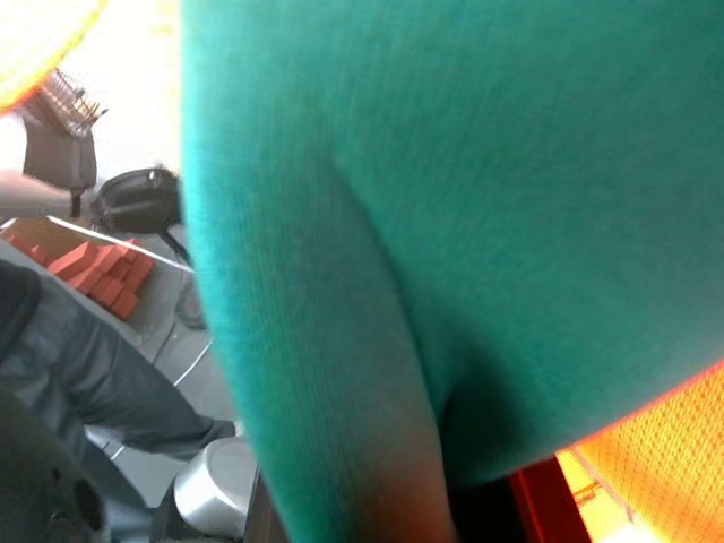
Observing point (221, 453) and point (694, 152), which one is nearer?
point (694, 152)

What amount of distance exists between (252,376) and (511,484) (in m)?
0.04

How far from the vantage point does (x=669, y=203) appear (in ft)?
0.18

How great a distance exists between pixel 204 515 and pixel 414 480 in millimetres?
402

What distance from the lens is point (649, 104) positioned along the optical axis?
53mm

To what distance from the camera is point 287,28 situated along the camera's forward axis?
0.05 metres

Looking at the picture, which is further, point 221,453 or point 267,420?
point 221,453

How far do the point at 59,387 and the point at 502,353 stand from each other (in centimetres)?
87.4

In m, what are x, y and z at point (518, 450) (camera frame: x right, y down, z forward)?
(0.023, 0.026, 0.063)

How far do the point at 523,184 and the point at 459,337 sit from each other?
2.2 cm

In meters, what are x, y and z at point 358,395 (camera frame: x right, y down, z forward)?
(0.000, 0.015, 0.055)

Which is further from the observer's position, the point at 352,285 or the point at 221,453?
the point at 221,453

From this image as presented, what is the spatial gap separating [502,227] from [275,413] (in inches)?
1.44

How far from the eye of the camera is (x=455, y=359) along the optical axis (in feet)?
0.20

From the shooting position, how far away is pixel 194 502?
38.8cm

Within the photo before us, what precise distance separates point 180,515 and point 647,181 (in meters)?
0.46

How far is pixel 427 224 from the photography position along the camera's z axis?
5.7 cm

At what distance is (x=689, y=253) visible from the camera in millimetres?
56

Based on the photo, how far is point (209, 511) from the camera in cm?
38.3

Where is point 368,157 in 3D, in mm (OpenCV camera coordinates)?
(1, -14, 54)

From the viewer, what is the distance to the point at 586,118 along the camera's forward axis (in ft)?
0.18
